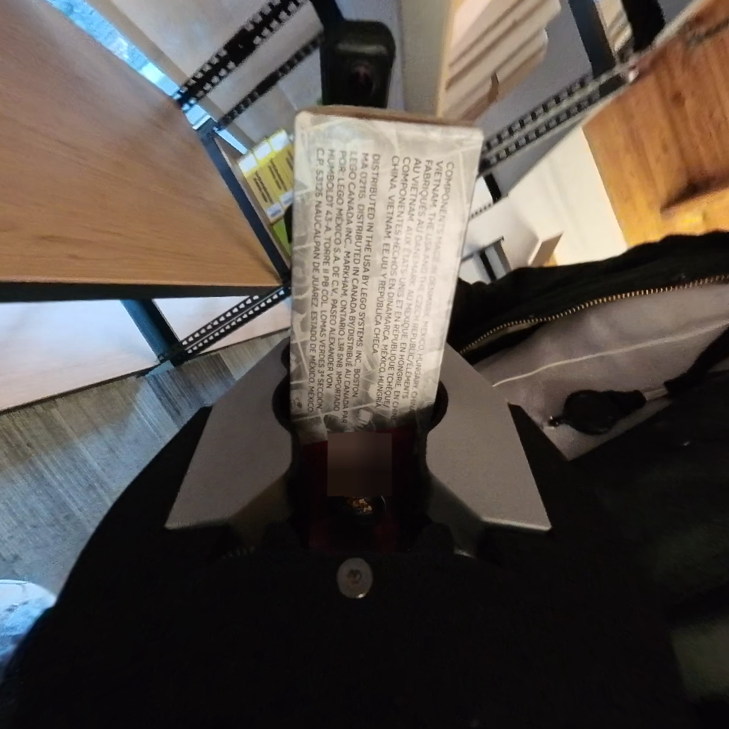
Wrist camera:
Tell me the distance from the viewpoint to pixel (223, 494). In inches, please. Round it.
3 in

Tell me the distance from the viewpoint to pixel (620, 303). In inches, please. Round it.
10 in

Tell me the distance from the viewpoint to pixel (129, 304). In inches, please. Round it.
46 in

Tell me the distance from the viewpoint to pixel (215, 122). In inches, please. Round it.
41 in

